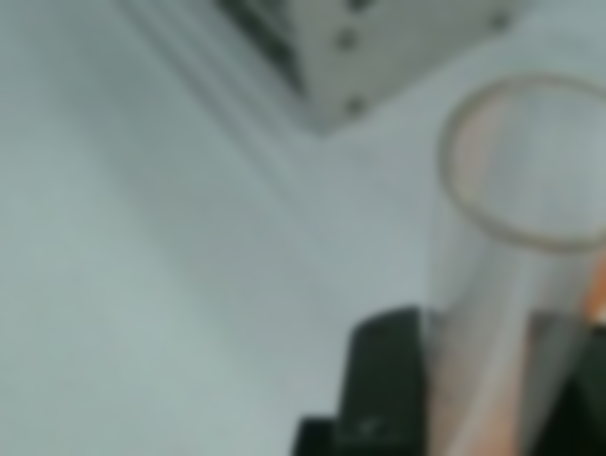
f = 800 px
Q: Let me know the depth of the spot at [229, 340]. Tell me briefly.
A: Its depth is about 26.3 centimetres.
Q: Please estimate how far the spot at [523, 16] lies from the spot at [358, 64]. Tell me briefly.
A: Best guess: 8.3 centimetres.
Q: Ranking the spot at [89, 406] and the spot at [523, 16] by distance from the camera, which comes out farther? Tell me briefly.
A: The spot at [523, 16].
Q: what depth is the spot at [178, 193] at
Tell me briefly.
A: About 30.1 centimetres from the camera.
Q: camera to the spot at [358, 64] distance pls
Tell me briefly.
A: It's roughly 28.9 centimetres from the lens.
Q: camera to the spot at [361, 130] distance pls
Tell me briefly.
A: I'd estimate 30.4 centimetres.
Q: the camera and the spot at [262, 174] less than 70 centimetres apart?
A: yes
